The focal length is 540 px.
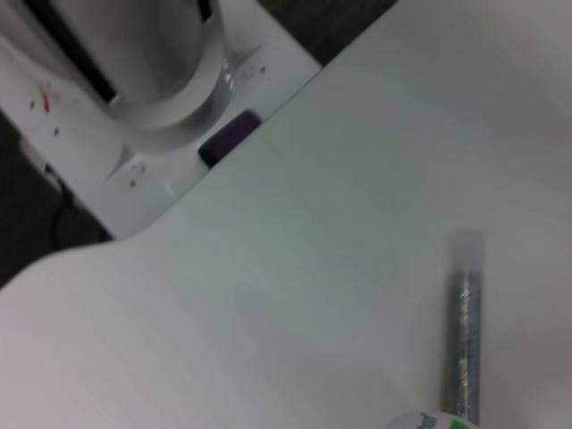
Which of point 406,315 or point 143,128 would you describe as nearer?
point 406,315

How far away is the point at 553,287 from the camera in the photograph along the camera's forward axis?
25.9 cm

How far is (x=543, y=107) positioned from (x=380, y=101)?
82mm

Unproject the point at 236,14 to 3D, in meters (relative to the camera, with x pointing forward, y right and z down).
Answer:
(0.827, -0.084, -0.306)

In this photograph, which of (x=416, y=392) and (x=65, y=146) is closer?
(x=416, y=392)

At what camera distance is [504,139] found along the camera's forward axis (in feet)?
0.895

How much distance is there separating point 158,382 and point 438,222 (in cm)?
15.2

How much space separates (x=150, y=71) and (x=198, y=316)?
1.479ft

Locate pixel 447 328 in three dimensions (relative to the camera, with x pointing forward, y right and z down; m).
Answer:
(0.253, 0.072, 0.052)

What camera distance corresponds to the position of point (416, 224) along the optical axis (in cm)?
26.4

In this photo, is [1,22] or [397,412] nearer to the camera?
[397,412]

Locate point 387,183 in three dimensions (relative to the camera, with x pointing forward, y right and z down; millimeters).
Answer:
(268, 47, -16)

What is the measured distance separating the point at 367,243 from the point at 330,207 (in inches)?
0.99

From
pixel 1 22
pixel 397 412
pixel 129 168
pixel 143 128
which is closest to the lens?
pixel 397 412

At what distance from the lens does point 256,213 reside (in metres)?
0.265

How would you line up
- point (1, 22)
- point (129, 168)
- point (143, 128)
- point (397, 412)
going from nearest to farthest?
point (397, 412)
point (1, 22)
point (143, 128)
point (129, 168)

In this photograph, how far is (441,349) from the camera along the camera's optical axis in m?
0.252

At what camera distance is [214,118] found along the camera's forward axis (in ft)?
2.569

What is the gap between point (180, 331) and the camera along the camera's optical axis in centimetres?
25.4

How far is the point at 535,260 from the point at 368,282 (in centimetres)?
8.1

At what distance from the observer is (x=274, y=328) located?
25.5 centimetres

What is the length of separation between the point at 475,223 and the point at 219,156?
548mm

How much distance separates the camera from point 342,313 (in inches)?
10.08
